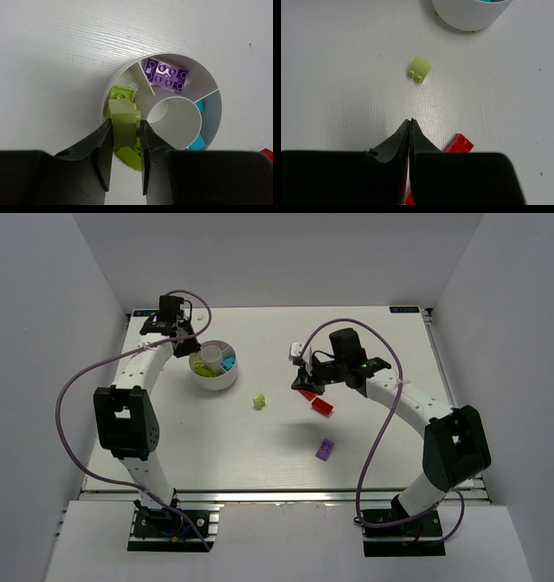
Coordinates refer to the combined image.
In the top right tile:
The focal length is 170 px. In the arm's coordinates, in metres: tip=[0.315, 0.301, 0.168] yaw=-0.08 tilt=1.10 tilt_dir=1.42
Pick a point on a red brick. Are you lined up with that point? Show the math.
Red brick: pixel (458, 144)
Going straight down, the gripper lands at: (403, 132)
Error right in the picture ≈ 0.094 m
Error up in the picture ≈ -0.021 m
Picture right, in the arm's axes = (cos(yaw), sin(yaw)) = (cos(-0.08), sin(-0.08)) = (0.997, -0.080)
Picture up, in the arm's axes = (-sin(yaw), cos(yaw)) = (0.080, 0.997)
Move = error right * picture right + error up * picture up = 0.094 * (0.997, -0.080) + (-0.021) * (0.080, 0.997) = (0.092, -0.028) m
New position = tip + move = (0.315, 0.301) + (0.092, -0.028) = (0.407, 0.273) m
Distance to move = sqrt(0.092^2 + (-0.028)^2) = 0.096 m
Lined up (within 0.02 m)? 0.096 >= 0.02, so no
